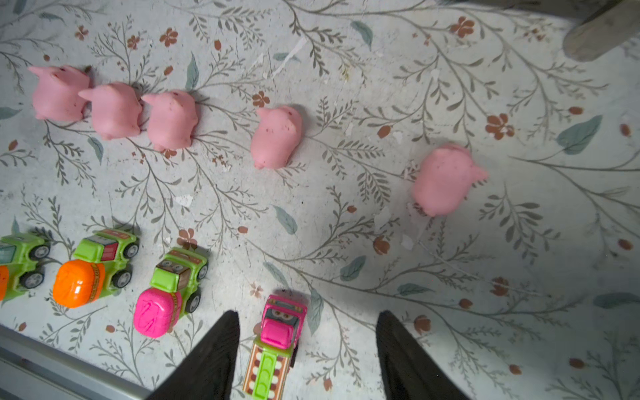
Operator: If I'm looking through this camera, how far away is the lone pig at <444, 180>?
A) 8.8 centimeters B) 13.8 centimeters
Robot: B
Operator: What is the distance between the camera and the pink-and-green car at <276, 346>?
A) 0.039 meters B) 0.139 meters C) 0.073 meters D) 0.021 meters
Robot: B
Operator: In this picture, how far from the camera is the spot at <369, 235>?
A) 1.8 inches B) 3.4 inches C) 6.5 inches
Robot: C
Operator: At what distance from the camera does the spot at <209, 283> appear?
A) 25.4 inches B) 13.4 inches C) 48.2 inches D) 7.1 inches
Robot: D
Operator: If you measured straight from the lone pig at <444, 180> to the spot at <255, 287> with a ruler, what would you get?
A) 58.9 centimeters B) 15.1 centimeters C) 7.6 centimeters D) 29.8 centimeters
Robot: B
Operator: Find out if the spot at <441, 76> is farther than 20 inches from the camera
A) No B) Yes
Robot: A
